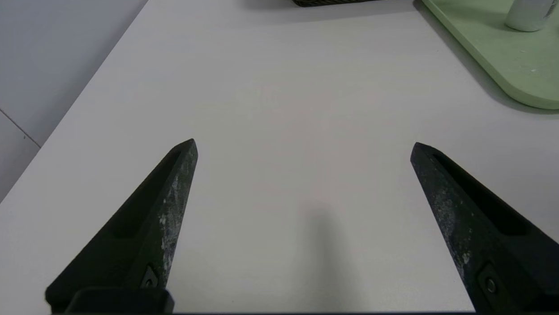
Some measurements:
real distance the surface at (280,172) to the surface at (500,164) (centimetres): 16.0
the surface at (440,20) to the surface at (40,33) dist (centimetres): 44.8
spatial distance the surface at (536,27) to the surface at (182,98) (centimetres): 38.9
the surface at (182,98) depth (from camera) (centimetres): 29.9
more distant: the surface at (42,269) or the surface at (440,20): surface at (440,20)
